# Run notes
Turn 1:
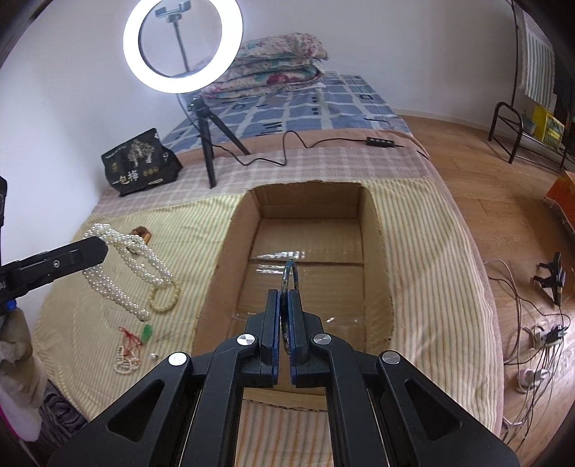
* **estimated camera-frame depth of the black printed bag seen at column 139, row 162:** 472 millimetres
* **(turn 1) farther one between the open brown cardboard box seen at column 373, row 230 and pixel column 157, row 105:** Pixel column 157, row 105
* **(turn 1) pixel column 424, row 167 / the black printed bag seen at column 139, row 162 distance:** 682 millimetres
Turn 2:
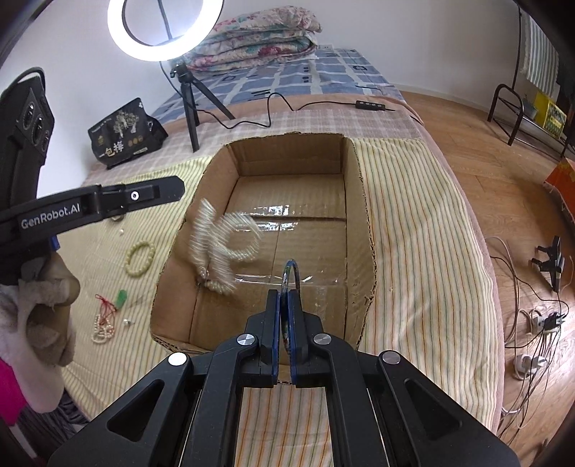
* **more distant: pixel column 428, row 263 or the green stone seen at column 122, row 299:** The green stone seen at column 122, row 299
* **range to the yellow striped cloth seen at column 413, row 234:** 224 millimetres
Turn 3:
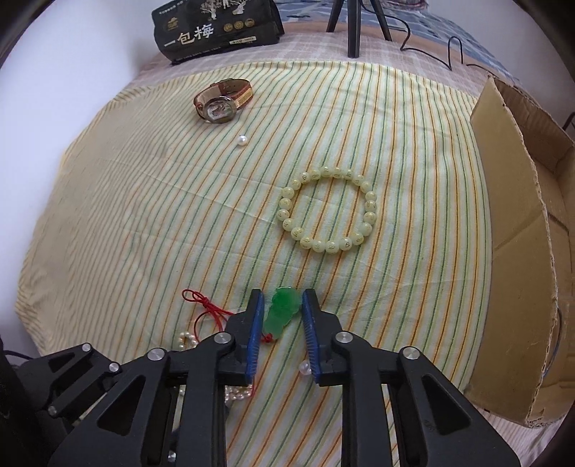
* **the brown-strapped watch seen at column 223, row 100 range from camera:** 169 millimetres
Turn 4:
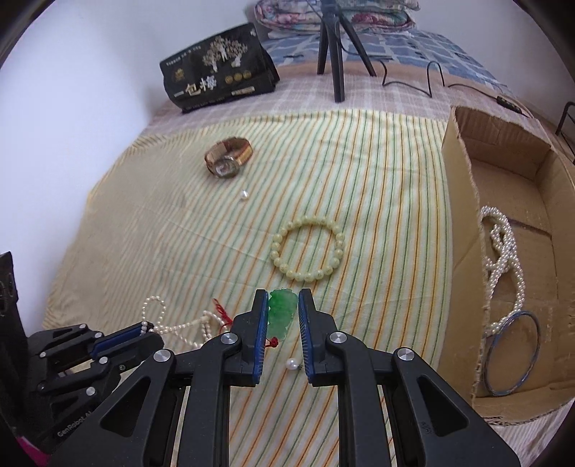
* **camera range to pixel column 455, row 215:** 141 millimetres
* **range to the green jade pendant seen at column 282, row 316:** 122 millimetres
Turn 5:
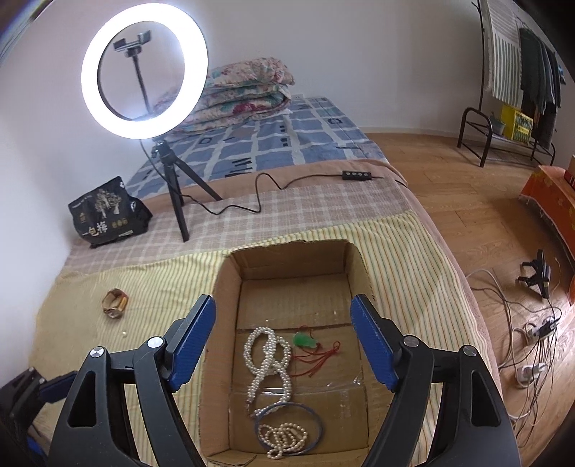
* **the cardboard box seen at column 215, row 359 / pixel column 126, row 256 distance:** 362 millimetres
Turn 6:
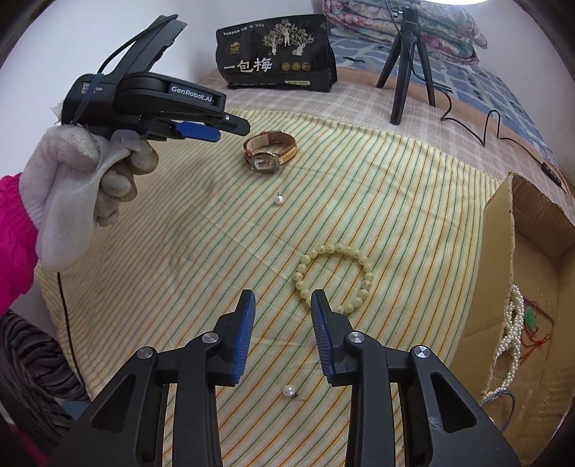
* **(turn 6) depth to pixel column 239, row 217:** 211 millimetres
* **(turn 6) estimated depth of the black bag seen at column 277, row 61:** 308 millimetres
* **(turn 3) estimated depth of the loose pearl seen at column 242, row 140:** 166 millimetres
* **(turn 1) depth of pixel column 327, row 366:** 68 millimetres
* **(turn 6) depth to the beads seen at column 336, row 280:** 168 millimetres
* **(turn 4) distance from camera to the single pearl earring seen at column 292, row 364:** 140 millimetres
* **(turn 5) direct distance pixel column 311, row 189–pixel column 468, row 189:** 1066 millimetres
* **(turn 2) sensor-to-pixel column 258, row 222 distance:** 265 millimetres
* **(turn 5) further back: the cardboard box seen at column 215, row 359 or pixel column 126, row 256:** Pixel column 126, row 256
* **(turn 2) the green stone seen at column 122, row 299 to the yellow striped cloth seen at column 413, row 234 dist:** 388 millimetres
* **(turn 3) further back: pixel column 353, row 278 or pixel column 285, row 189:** Pixel column 285, row 189
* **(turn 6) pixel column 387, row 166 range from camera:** 214 millimetres
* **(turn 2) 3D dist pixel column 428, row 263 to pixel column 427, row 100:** 1600 millimetres
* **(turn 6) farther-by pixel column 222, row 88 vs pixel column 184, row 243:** 192 millimetres
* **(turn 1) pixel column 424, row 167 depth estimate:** 372 millimetres
